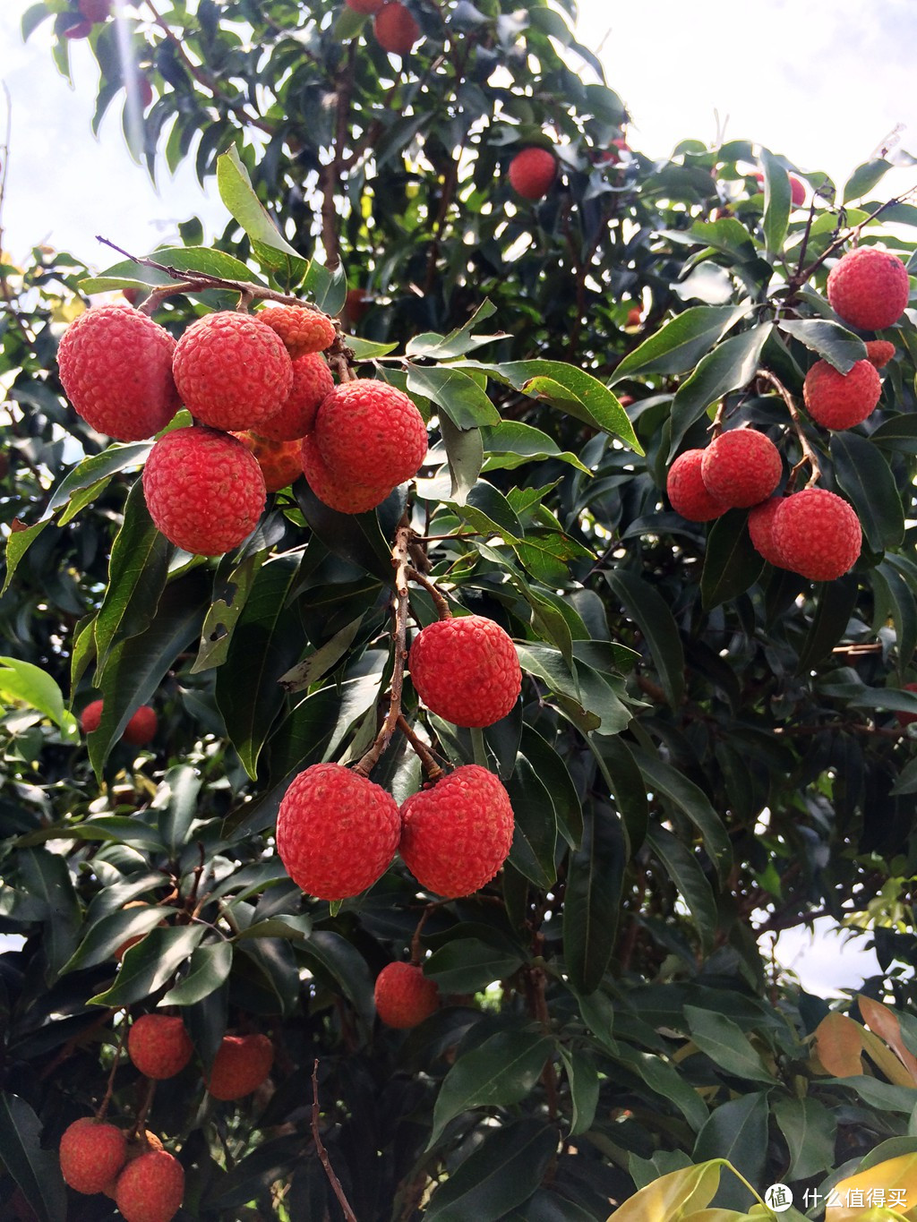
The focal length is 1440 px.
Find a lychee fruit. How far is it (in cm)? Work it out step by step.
Pixel: (119, 371)
Edge pixels: (90, 308), (148, 436)
Span in pixels = √((148 - 90)² + (436 - 308)²) = 141 px
True span ≈ 3.7 cm
Distance from the camera = focal length · true span / span in pixels = 1440 · 3.7 / 141 = 37.8 cm
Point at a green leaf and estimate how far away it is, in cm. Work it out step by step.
Pixel: (681, 341)
Edge pixels: (612, 380), (749, 303)
Span in pixels = √((749 - 612)² + (380 - 303)²) = 157 px
True span ≈ 6.5 cm
Distance from the camera = focal length · true span / span in pixels = 1440 · 6.5 / 157 = 59.6 cm
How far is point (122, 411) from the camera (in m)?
0.38
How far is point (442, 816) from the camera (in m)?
0.37
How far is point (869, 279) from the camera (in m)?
0.57
